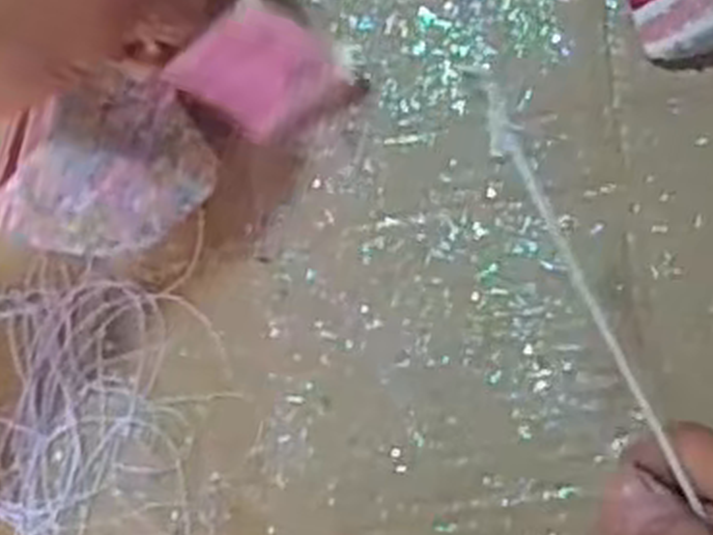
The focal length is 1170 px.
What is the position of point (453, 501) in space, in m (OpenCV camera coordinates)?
(0.036, 0.085, 0.431)

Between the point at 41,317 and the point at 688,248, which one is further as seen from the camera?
the point at 41,317

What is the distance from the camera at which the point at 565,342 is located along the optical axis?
1.393 ft

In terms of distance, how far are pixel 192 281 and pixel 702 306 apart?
0.19m

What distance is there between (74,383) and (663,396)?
221 millimetres

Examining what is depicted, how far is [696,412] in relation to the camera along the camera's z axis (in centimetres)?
41.6

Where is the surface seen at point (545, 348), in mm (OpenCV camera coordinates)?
(69, 30, 427)

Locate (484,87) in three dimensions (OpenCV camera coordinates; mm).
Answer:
(48, -68, 443)

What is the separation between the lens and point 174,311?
460mm

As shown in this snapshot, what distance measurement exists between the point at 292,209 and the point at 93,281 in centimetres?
8.1

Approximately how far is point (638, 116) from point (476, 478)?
0.15 meters

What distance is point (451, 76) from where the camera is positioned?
445 mm

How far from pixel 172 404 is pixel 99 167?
102mm

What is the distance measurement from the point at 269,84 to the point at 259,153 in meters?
0.04

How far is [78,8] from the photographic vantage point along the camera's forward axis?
1.091ft

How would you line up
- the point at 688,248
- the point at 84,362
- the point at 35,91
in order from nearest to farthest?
1. the point at 35,91
2. the point at 688,248
3. the point at 84,362

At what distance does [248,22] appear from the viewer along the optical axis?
397mm

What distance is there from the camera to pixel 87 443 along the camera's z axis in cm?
46.2

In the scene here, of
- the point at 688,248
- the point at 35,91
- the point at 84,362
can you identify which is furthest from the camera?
the point at 84,362

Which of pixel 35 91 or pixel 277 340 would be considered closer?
pixel 35 91

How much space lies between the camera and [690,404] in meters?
0.42

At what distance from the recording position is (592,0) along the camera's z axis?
0.43 m
